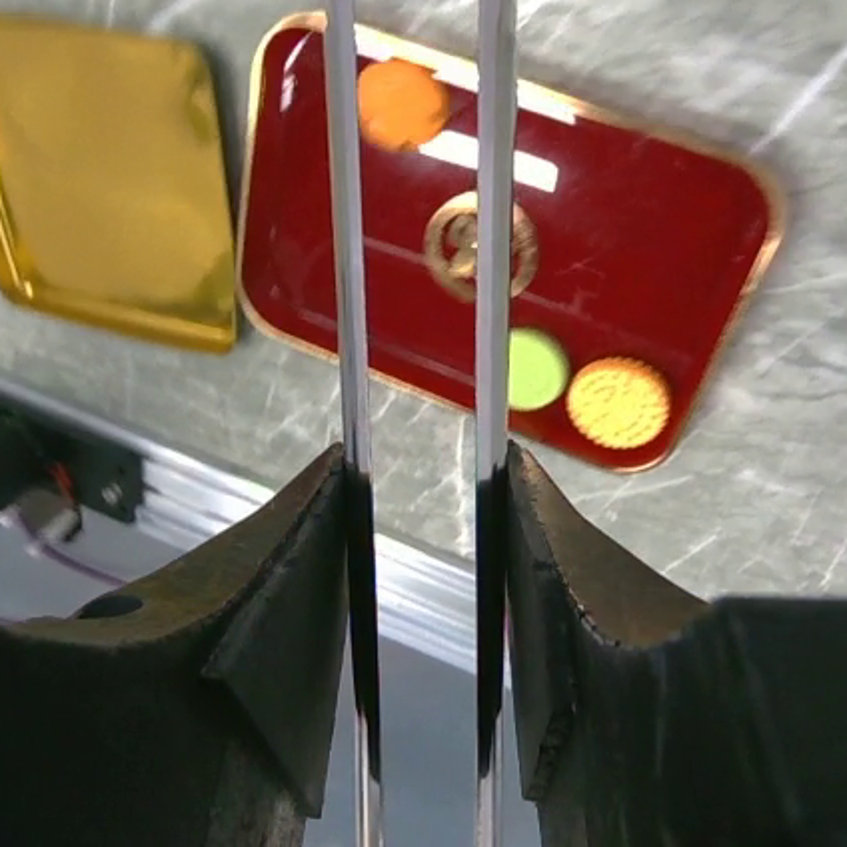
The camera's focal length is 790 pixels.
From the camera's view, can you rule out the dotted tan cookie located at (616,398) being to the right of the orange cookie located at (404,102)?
No.
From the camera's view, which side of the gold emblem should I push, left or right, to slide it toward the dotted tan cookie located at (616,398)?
Left.
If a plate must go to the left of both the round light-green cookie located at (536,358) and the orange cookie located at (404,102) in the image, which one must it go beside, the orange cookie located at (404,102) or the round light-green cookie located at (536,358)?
The orange cookie.
